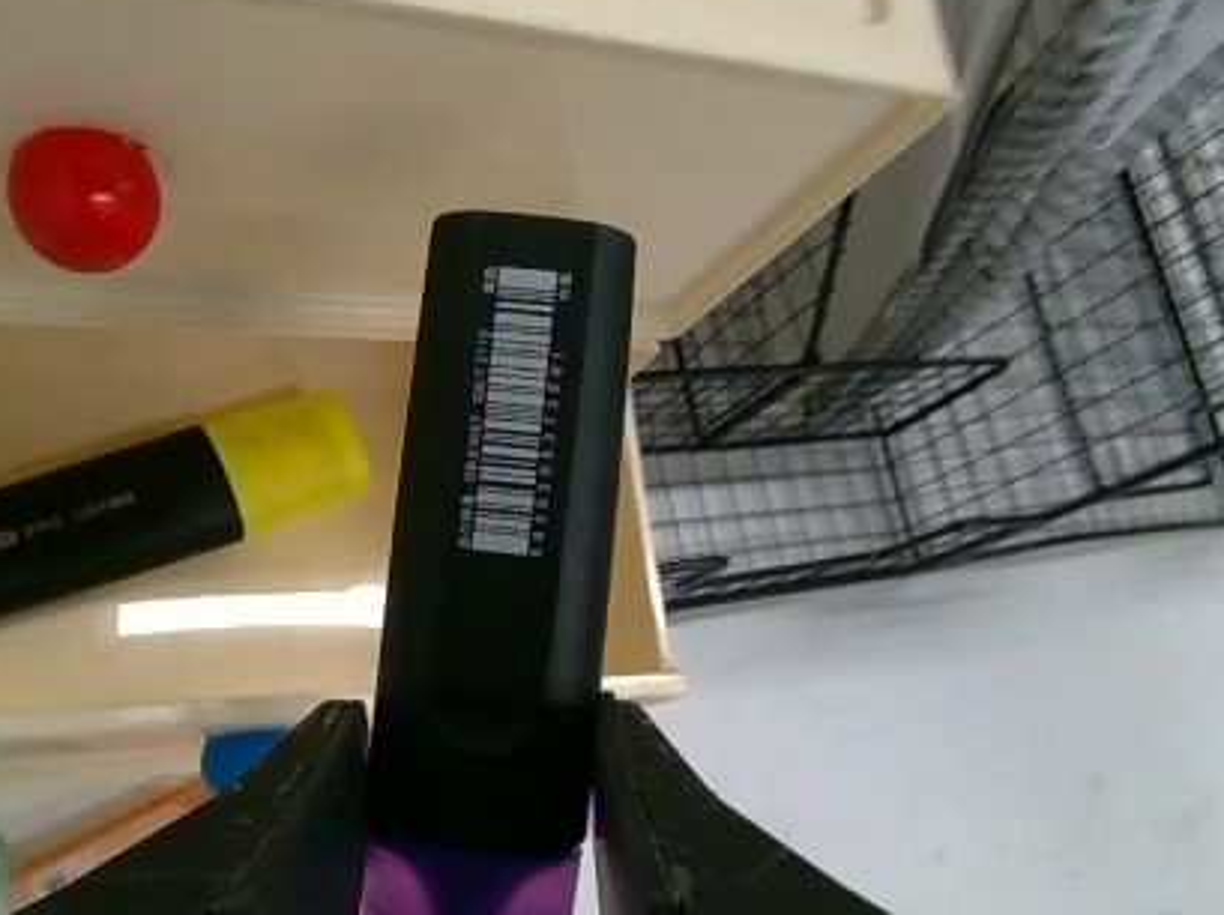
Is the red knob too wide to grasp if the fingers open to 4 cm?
no
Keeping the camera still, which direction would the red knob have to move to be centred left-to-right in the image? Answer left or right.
right
